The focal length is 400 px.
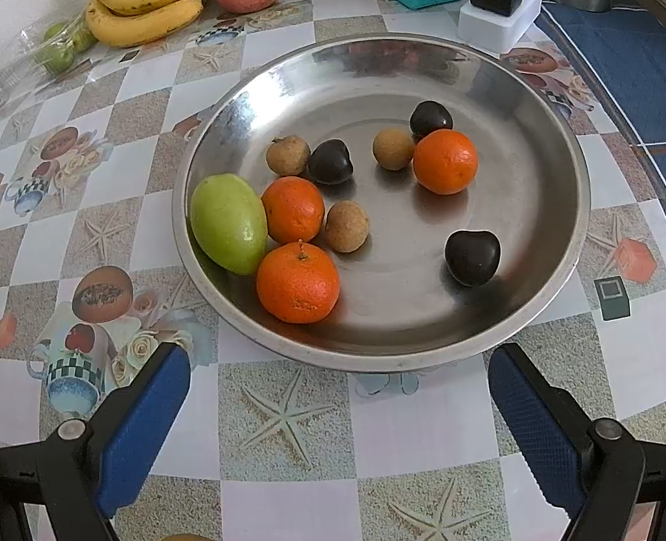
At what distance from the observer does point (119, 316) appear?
0.218 metres

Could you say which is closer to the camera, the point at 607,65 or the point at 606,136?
the point at 606,136

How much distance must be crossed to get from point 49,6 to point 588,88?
2.349 ft

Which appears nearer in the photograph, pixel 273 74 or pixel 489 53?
pixel 273 74

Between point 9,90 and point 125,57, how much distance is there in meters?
0.273

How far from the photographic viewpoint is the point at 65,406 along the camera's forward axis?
194 mm

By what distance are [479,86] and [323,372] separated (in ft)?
0.679

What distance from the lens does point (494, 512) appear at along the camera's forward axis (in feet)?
0.477

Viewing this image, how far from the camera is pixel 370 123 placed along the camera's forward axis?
10.02 inches

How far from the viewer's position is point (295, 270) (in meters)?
0.177

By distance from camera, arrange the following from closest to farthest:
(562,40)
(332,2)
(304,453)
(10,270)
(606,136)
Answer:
(304,453) → (606,136) → (10,270) → (562,40) → (332,2)

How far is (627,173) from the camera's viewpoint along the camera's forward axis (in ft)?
0.683

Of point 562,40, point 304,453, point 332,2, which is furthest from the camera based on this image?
point 332,2

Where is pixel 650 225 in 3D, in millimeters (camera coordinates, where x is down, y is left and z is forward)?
(-23, -201, 190)

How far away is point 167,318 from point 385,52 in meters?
0.232

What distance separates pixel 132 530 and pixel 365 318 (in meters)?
0.174

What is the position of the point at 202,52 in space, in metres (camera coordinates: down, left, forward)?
(-0.209, 0.128, 0.327)

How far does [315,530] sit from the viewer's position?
0.505ft

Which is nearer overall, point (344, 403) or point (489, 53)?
point (344, 403)

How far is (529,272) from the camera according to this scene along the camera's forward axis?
180 mm

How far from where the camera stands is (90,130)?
1.008 feet

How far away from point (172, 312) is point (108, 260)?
0.228 feet

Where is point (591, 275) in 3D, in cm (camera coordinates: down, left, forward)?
(0.6, -14.3, 18.6)
